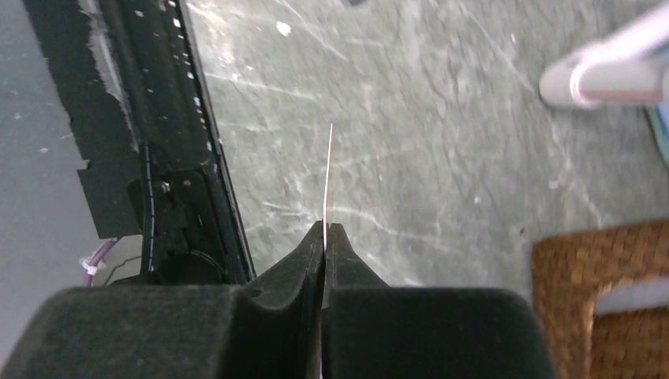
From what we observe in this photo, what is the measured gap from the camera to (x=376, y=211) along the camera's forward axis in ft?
1.008

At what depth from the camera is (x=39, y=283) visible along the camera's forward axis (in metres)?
0.328

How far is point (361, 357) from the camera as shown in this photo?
29mm

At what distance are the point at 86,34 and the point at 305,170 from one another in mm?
204

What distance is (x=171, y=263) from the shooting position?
28.4cm

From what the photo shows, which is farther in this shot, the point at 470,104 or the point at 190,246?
the point at 190,246

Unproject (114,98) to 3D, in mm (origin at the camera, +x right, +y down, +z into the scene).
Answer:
(-187, -74, 281)

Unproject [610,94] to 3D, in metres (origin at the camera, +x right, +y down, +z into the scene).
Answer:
(0.161, -0.056, 0.202)

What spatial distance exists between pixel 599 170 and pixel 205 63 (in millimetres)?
346

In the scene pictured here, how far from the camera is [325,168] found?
29.8cm

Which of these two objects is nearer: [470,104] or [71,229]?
[470,104]

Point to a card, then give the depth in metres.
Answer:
(328, 170), 0.299 metres

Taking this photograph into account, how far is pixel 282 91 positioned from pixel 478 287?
253 millimetres

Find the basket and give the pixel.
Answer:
[593,273]

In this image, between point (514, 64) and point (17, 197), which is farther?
point (17, 197)

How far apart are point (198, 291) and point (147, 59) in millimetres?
305

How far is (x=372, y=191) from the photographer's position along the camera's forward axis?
0.993ft

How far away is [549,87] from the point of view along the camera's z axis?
0.257 metres

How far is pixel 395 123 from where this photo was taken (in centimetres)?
28.8
